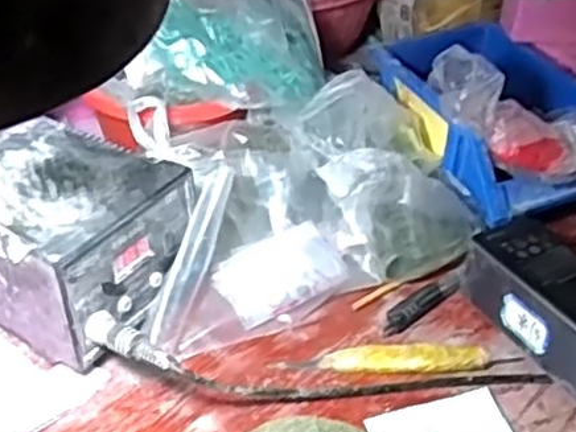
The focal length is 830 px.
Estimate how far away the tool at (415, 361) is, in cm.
49.7
